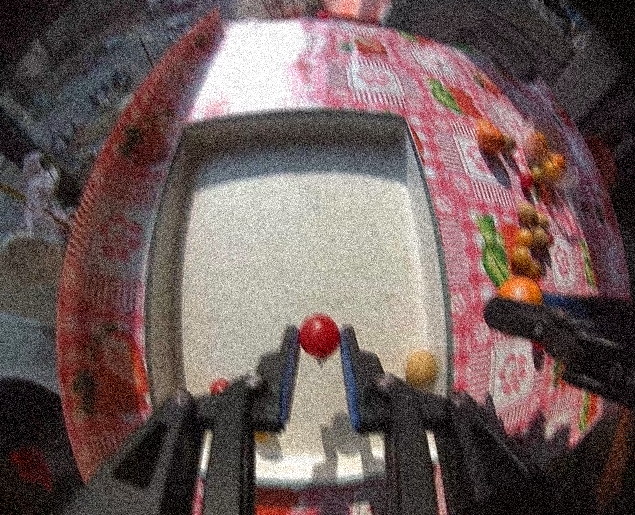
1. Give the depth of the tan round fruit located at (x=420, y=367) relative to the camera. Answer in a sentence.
The photo places the tan round fruit located at (x=420, y=367) at a depth of 6.4in.
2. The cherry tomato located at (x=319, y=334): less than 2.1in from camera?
No
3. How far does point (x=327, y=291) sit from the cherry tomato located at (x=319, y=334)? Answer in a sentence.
The estimated distance from point (x=327, y=291) to the cherry tomato located at (x=319, y=334) is 3.0in.
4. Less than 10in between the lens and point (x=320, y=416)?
Yes
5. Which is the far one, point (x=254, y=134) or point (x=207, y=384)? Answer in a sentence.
Of the two, point (x=254, y=134) and point (x=207, y=384), the farther is point (x=254, y=134).
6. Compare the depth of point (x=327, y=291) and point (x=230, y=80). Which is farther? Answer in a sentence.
For point (x=327, y=291) versus point (x=230, y=80), the deeper object is point (x=230, y=80).
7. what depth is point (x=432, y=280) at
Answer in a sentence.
In this image, the depth of point (x=432, y=280) is roughly 7.1in.
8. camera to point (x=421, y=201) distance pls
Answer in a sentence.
The photo places point (x=421, y=201) at a depth of 7.3in.
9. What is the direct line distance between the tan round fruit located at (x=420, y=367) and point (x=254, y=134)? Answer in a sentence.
In the real scene, the tan round fruit located at (x=420, y=367) and point (x=254, y=134) are separated by 10.0in, point to point.
